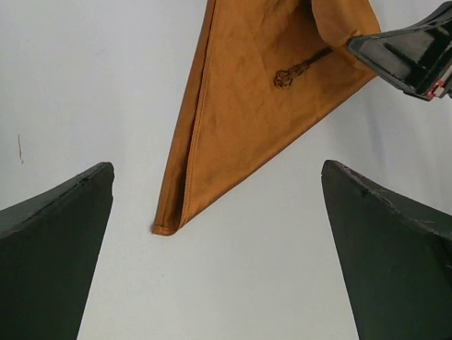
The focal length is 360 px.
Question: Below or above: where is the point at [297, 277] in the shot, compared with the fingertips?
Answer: below

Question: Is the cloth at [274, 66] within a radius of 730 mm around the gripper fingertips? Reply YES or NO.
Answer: YES

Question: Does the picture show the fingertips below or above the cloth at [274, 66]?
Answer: below

